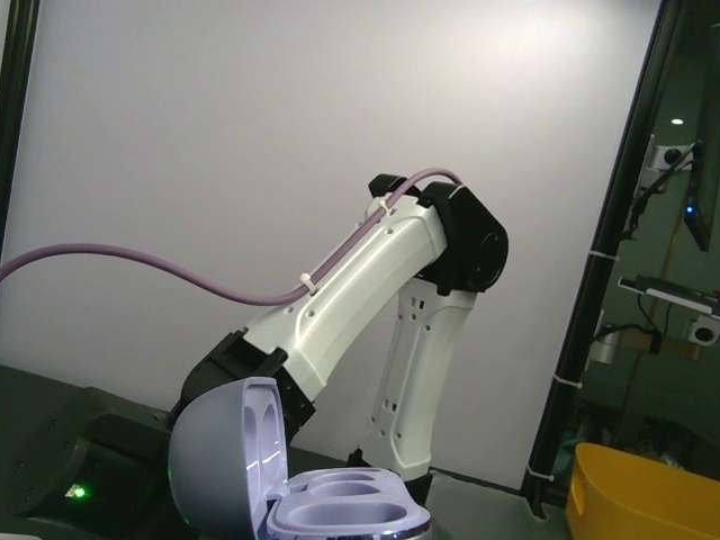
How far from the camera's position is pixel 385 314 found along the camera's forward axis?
82.7 cm

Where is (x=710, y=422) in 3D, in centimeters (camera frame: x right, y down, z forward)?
(180.1, 78.4, 252.3)

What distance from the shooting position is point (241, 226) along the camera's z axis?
833mm

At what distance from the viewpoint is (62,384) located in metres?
0.823

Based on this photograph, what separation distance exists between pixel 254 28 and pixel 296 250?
1.214ft

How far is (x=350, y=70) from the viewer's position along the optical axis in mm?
790

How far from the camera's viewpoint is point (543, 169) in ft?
2.535

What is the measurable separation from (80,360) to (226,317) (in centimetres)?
29.4

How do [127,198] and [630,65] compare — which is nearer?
[630,65]

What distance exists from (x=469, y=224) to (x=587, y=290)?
434 mm

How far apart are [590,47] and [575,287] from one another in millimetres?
367

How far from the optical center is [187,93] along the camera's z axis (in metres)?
0.821

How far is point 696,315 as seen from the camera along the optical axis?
0.779 m

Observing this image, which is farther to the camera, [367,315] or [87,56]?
[87,56]

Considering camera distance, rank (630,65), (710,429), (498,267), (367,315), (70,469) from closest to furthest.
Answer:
(70,469)
(367,315)
(498,267)
(630,65)
(710,429)

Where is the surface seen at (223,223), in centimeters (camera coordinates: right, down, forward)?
(-23.5, -8.0, 83.6)

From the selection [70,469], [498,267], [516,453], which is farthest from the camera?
[516,453]

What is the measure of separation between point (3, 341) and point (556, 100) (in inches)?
41.60

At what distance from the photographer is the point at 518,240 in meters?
0.786

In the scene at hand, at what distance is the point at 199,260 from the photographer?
2.775 ft

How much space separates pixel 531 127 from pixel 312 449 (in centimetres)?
65.0

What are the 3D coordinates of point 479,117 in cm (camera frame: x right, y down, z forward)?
(18.8, -24.0, 77.6)

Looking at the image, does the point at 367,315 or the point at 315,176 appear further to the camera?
the point at 315,176
